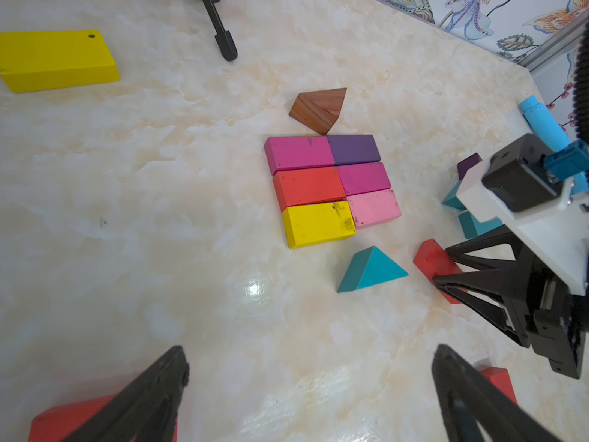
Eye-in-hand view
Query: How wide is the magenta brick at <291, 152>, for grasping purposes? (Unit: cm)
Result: 2.9 cm
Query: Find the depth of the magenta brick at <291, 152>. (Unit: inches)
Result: 8.6 in
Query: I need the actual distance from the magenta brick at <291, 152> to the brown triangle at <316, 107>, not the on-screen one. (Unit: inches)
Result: 1.9 in
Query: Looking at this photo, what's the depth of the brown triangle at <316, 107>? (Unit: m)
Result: 0.233 m
